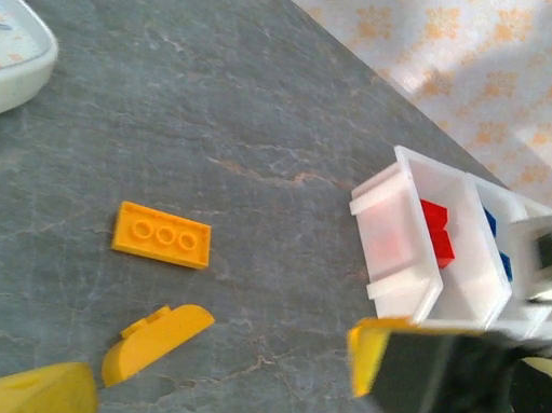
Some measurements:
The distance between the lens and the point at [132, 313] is 26.7 cm.
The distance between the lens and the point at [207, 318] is 26.1 cm.
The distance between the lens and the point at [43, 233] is 25.7 cm.
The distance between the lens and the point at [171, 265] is 29.6 cm.
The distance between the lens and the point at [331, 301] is 37.1 cm.
